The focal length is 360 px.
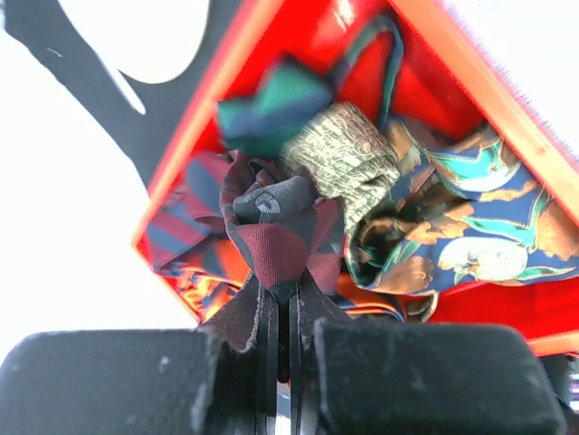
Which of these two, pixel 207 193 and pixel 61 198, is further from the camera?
pixel 61 198

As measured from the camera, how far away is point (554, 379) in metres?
0.271

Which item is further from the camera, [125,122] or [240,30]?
[125,122]

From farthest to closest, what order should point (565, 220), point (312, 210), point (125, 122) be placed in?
point (125, 122) → point (565, 220) → point (312, 210)

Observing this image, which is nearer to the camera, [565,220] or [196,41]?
[565,220]

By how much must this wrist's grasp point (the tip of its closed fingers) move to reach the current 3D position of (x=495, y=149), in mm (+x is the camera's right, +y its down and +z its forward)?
(115, -56, 42)

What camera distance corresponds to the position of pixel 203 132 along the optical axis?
30.6cm

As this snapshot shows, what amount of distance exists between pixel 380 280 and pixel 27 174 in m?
0.443

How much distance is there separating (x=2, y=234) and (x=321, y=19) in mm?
409

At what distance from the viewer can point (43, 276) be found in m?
0.402

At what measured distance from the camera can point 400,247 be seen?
0.882ft

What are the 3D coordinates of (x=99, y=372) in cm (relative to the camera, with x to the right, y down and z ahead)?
(-1.7, 1.4, 3.1)

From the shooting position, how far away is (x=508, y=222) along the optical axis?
0.755 ft

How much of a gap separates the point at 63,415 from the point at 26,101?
1.920 ft

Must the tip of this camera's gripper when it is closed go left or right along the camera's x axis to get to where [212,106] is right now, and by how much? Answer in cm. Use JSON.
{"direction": "left", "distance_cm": 5.7}

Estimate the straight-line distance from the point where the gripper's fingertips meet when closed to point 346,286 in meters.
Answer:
0.181

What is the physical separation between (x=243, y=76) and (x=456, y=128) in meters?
0.162

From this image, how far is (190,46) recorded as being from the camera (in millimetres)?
334

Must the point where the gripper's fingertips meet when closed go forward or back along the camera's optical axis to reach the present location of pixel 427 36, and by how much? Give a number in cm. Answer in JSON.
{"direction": "forward", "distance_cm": 2.8}

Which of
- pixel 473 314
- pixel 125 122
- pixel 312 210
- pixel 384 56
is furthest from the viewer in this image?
pixel 125 122

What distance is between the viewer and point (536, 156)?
0.586 feet

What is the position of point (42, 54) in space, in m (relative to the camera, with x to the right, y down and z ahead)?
(-0.339, -0.226, 0.482)

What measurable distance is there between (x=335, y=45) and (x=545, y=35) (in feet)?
0.439

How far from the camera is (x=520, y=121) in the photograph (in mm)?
175

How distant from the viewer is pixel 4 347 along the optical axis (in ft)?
1.164

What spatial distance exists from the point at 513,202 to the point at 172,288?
1.290ft

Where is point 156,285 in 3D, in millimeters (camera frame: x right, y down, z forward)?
(-177, 87, 469)
